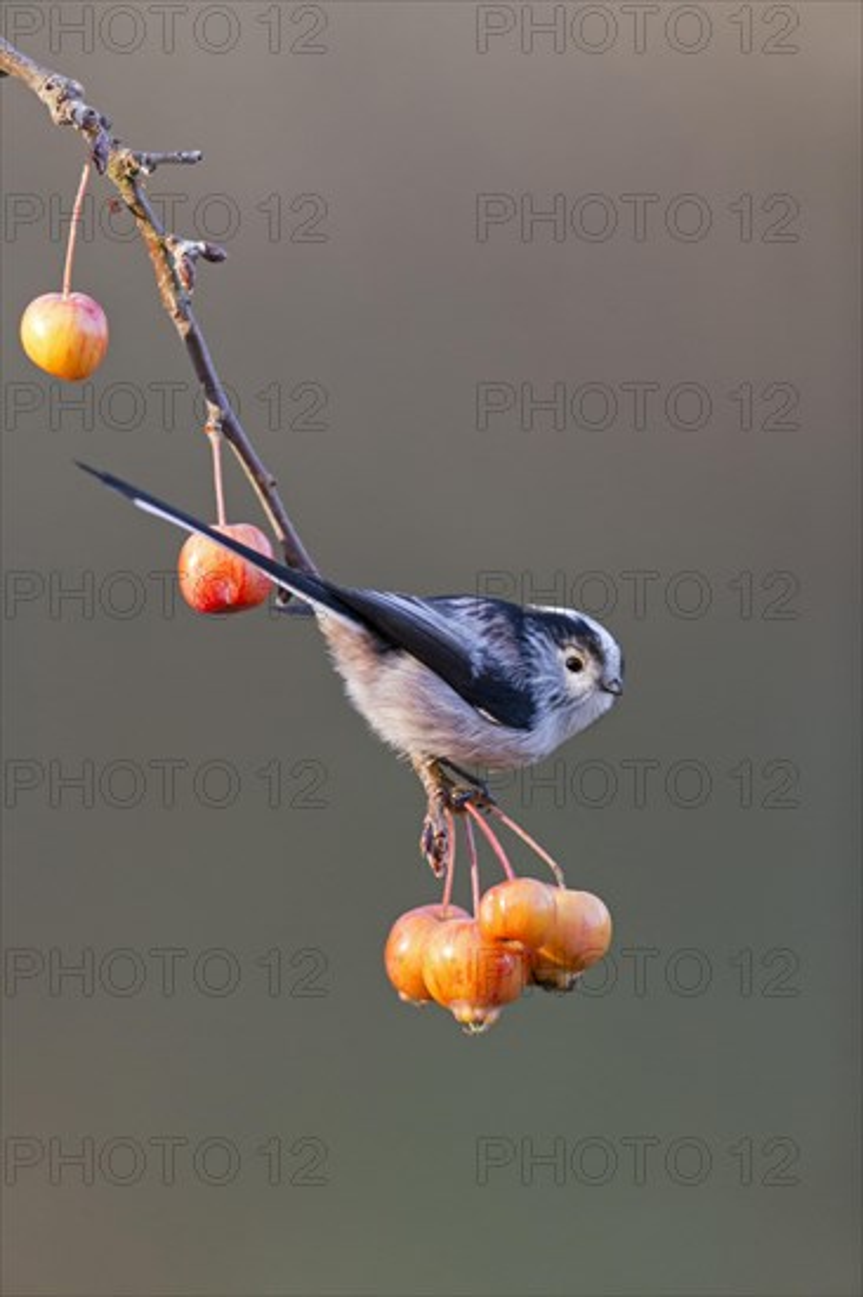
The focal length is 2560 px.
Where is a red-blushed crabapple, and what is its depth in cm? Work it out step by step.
Pixel: (472, 972)
Edges: (432, 932), (505, 1003)
Size in pixels = sqrt((505 - 432)^2 + (1003 - 932)^2) = 102 px
Physical size: about 2.2 cm
Distance = focal length * physical size / size in pixels = 2560 * 2.2 / 102 = 55.2 cm
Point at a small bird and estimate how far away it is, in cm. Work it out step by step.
Pixel: (446, 673)
Edges: (78, 465), (574, 734)
Size in pixels = sqrt((574 - 78)^2 + (734 - 465)^2) = 564 px
Physical size: about 14.7 cm
Distance = focal length * physical size / size in pixels = 2560 * 14.7 / 564 = 66.7 cm
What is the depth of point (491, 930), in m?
0.55
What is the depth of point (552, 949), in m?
0.54
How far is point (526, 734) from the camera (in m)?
0.68
